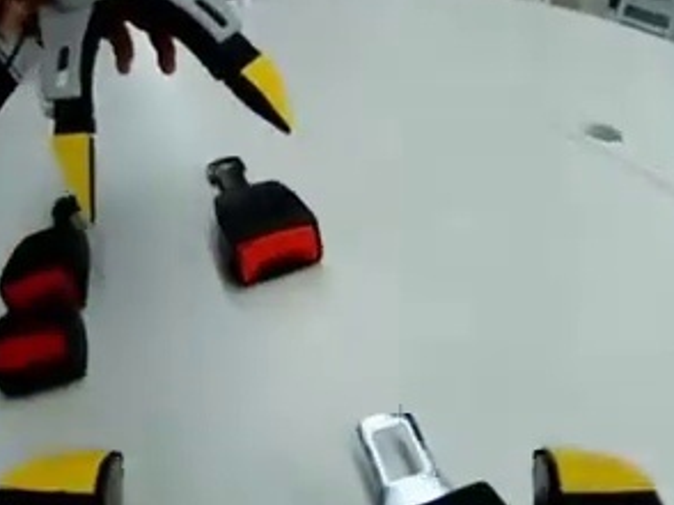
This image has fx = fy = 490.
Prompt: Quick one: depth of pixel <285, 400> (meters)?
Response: 0.199m.

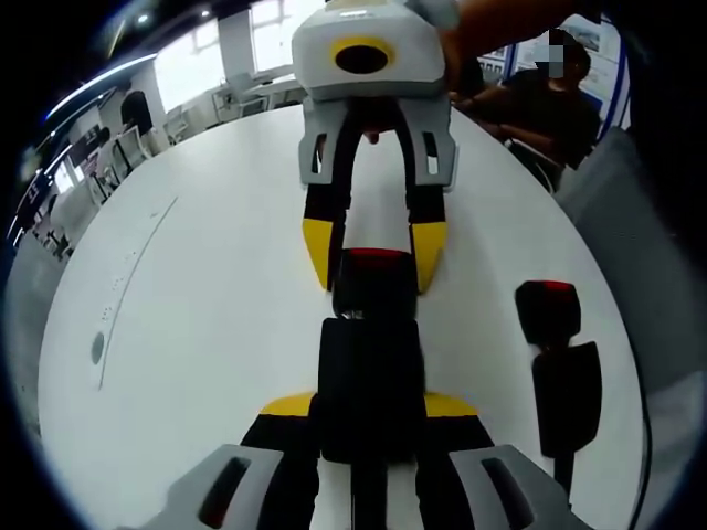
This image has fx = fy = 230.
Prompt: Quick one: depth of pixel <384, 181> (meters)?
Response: 0.240m.

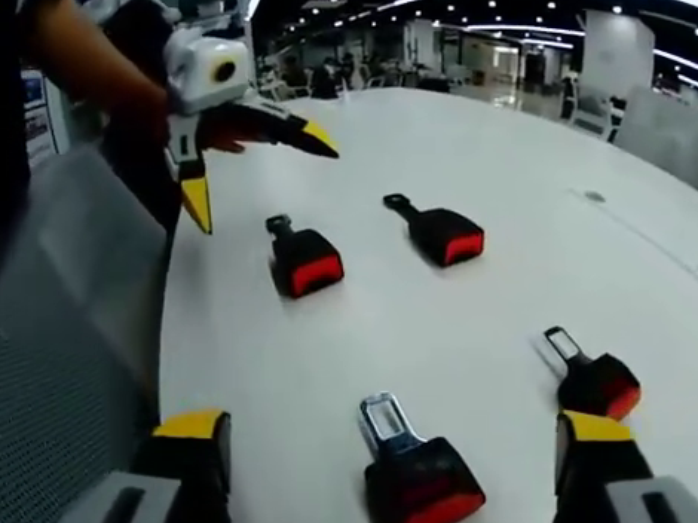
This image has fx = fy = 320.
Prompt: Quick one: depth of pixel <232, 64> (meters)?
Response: 0.231m.

